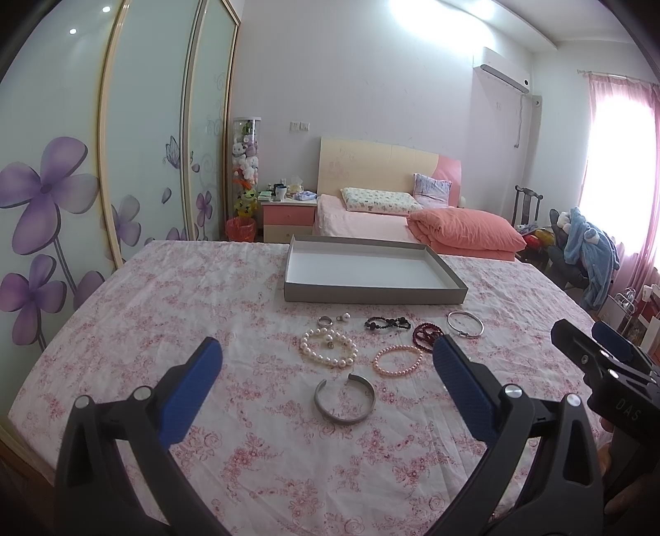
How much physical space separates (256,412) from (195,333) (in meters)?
0.151

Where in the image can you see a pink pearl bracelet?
(398, 361)

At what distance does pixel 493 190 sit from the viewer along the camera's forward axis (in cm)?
249.9

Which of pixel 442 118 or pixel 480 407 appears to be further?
pixel 442 118

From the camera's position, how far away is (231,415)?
21.3 cm

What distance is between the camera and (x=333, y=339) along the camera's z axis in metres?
0.333

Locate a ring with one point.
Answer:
[324,320]

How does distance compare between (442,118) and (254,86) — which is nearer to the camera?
(254,86)

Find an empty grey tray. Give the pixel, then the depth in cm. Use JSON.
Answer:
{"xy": [372, 295], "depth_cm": 39.9}

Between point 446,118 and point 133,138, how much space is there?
2.650 m

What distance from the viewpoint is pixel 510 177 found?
2.434 metres

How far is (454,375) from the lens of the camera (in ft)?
0.288

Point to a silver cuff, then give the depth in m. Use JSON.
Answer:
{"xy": [345, 396], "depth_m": 0.253}

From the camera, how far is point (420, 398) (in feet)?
0.829

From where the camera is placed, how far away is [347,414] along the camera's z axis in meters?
0.232

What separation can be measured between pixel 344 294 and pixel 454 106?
8.892 ft

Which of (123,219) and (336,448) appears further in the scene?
(123,219)

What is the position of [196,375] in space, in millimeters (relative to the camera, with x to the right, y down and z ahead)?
(-50, 41, 81)

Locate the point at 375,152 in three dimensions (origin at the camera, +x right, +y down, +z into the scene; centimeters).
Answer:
(44.1, -108.7, 216.7)

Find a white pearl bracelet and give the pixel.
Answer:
[328,348]

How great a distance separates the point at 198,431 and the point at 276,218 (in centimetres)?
201.6

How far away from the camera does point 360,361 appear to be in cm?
30.3
